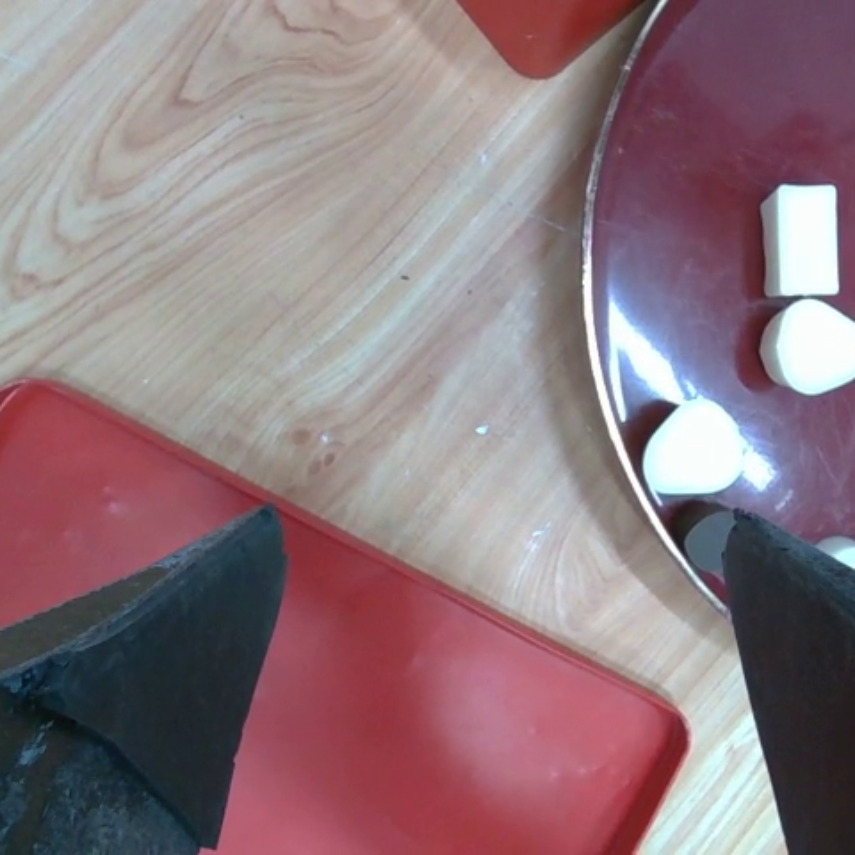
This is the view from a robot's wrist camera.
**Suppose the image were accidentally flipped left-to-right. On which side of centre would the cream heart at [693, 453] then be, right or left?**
Left.

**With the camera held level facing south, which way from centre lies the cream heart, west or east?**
West.

